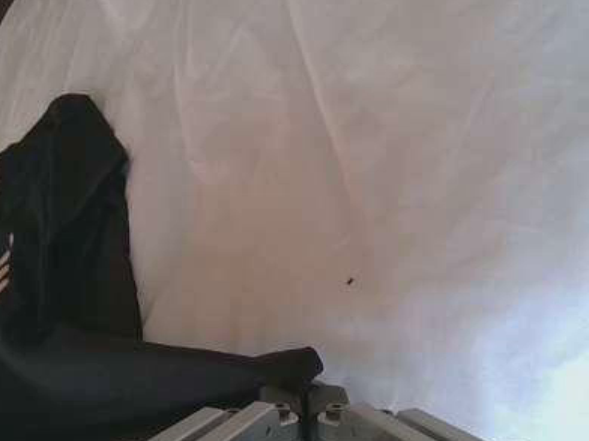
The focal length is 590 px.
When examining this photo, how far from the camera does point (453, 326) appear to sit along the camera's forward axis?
0.737 feet

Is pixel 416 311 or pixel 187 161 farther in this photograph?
pixel 187 161

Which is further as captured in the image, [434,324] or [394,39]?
[394,39]

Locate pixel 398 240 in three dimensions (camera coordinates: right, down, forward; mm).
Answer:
(44, 9, 254)

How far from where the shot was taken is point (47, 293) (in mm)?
443

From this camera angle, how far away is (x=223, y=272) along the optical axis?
33.0 centimetres

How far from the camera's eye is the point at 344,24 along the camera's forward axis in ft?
1.14

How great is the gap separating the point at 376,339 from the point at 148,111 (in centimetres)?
32.4

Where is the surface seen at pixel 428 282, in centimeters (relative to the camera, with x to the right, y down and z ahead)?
(5.4, 2.5, 23.7)

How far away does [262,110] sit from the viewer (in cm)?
37.2

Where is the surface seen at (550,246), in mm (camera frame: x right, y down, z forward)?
(92, 10, 215)

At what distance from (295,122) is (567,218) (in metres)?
0.17

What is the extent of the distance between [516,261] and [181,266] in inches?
8.14

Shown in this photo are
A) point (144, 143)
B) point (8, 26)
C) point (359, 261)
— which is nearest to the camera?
point (359, 261)

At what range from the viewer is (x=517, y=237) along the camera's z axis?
0.22 meters

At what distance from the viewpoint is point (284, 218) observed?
31.2 cm

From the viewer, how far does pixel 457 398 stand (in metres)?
0.22

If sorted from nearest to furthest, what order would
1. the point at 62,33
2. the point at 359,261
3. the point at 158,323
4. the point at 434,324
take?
the point at 434,324
the point at 359,261
the point at 158,323
the point at 62,33

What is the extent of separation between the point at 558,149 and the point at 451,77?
67 mm

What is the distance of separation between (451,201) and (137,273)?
0.22 metres

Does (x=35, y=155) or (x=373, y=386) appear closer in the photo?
(x=373, y=386)

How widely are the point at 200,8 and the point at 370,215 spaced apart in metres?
0.29

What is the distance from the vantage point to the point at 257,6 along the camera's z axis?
42.5cm
